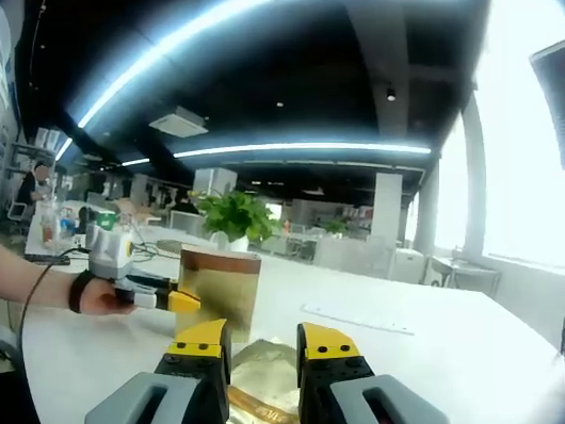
What depth would a depth sensor at the camera report for the spot at pixel (358,341) in centimeters? No need to be exact. Depth: 37 cm.
What depth would a depth sensor at the camera report for the spot at pixel (181,398) in centimeters? No need to be exact. Depth: 4 cm.
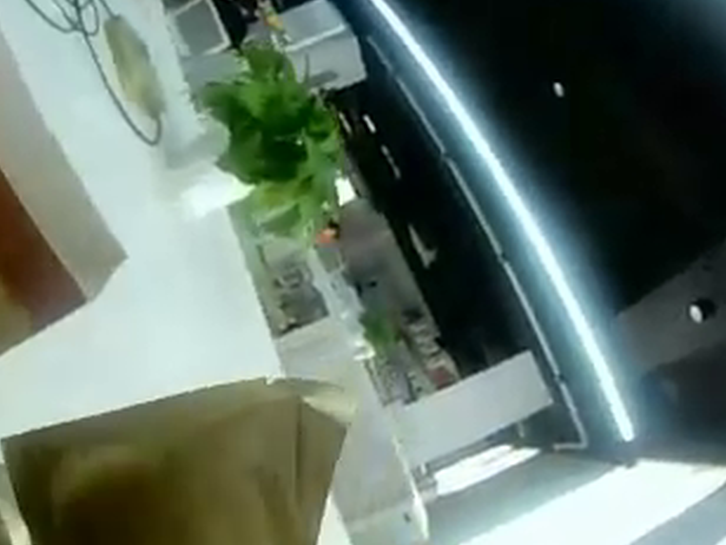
What depth would a depth sensor at the camera report for the spot at pixel (17,97) in centimeters? No need to be exact. Depth: 12 cm.
What depth would a depth sensor at the camera report for the spot at pixel (427,60) in centimeters? No need to be exact. Depth: 414 cm.
